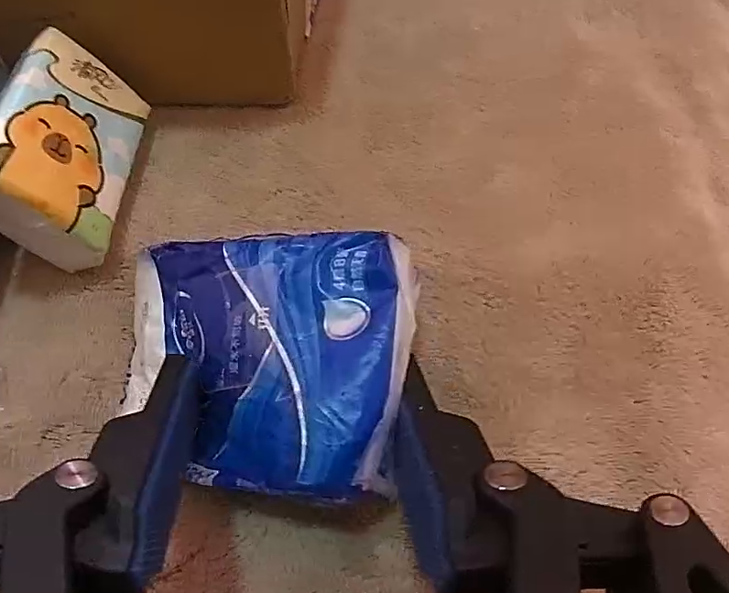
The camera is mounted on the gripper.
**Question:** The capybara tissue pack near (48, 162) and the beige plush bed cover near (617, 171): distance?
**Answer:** 16.9 centimeters

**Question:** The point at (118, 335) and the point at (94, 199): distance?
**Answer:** 3.9 centimeters

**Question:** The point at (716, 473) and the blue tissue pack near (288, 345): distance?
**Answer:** 11.0 centimeters

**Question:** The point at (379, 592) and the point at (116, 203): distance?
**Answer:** 12.7 centimeters

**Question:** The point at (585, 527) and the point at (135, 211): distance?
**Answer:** 14.8 centimeters

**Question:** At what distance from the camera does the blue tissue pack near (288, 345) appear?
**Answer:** 10.9 centimeters

